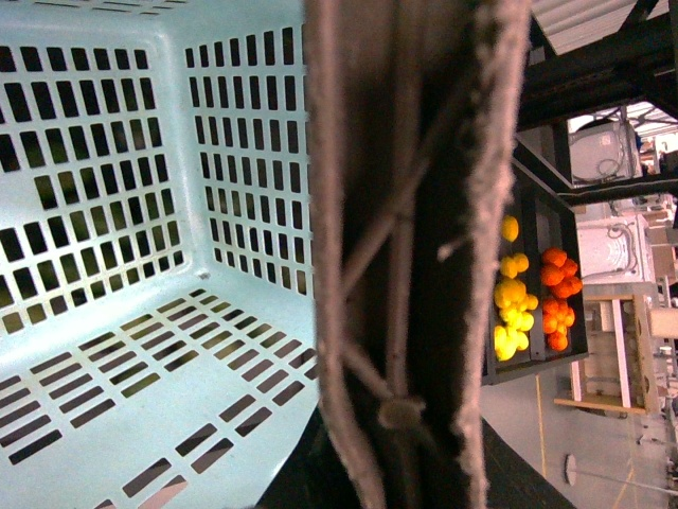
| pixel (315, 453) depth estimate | 6.1 centimetres. |
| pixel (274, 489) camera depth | 5.5 centimetres. |
